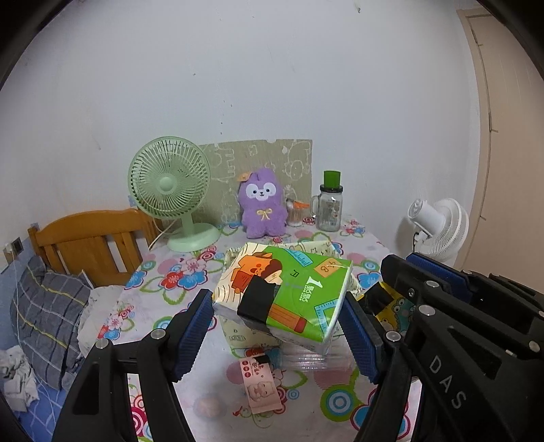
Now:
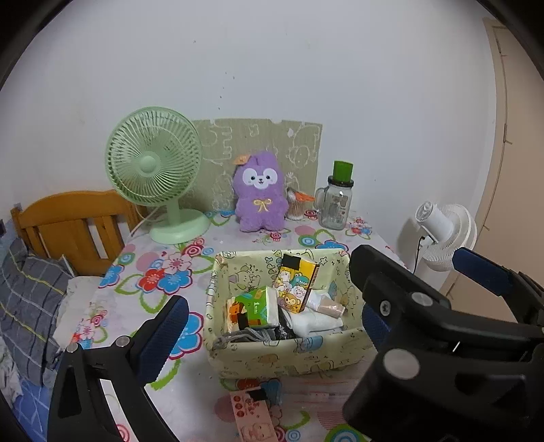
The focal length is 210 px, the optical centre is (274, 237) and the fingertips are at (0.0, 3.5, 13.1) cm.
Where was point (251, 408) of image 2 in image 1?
[257, 369]
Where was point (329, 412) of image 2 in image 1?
[324, 374]
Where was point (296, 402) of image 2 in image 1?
[295, 366]
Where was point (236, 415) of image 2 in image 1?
[244, 376]
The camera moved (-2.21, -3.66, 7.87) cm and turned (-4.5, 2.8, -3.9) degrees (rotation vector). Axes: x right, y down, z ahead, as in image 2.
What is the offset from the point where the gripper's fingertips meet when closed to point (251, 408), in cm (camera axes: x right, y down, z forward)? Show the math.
Match in image 1: (257, 369)
Lens distortion: too large to triangulate
Estimated depth ≈ 18.2 cm
Right of the camera ≈ -2.6 cm
Down from the camera ≈ 19.7 cm
Offset = (right, down, depth) − fingertips = (-2.6, 19.7, 18.2) − (0.0, 3.5, 13.1) = (-2.6, 16.2, 5.1) cm
Between the fingers? no
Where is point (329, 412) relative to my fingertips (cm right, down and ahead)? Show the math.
Match in image 1: (324, 374)
Lens distortion: too large to triangulate
Estimated depth ≈ 18.2 cm
Right of the camera ≈ 6.8 cm
Down from the camera ≈ 21.4 cm
Offset = (right, down, depth) − fingertips = (6.8, 21.4, 18.2) − (0.0, 3.5, 13.1) = (6.8, 17.9, 5.1) cm
Between the fingers? no
